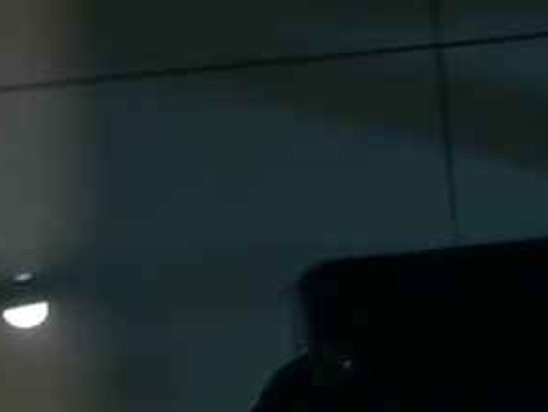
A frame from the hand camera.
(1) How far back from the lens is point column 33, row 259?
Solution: 79.2 cm.
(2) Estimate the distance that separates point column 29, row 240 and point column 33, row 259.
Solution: 2.0 cm.
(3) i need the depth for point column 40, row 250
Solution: 79.4 cm.
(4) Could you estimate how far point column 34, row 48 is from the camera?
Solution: 85.8 cm.
